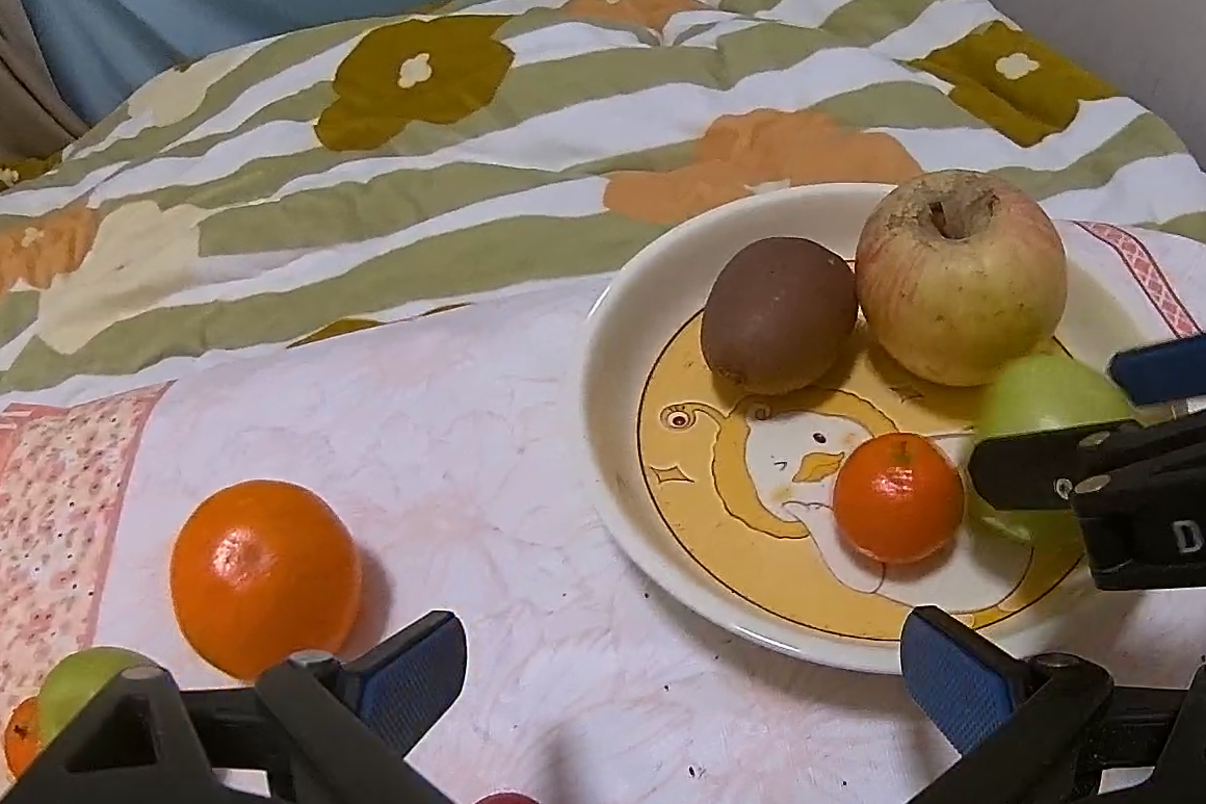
Prompt: width of the kiwi?
A: 9 cm
B: 5 cm
Response: B

Prompt: Can you tell how far the kiwi is from the camera?
A: 48 cm
B: 91 cm
C: 175 cm
D: 25 cm
Response: D

